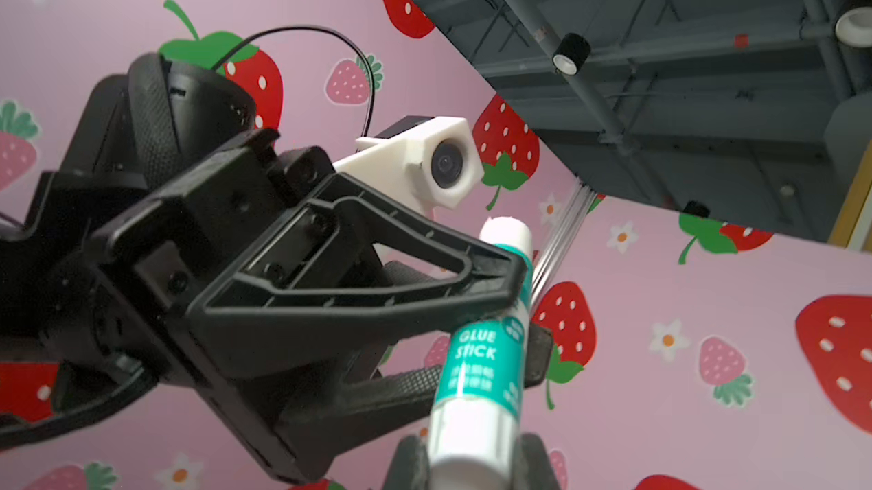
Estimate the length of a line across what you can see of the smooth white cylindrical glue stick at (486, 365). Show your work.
Actual size ≈ 1.7 cm
Opposite edges: (446, 361), (523, 370)
Size in pixels = √((523 − 446)² + (370 − 361)²) = 78 px
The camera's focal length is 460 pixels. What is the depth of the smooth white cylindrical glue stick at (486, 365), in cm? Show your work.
Distance = focal length × actual size ÷ size in pixels = 460 × 1.7 ÷ 78 = 10.0 cm
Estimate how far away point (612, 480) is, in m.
0.66
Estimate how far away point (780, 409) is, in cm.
57.1
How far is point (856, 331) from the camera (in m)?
0.56
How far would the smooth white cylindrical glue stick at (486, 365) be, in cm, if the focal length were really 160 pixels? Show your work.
Distance = focal length × actual size ÷ size in pixels = 160 × 1.7 ÷ 78 = 3.5 cm
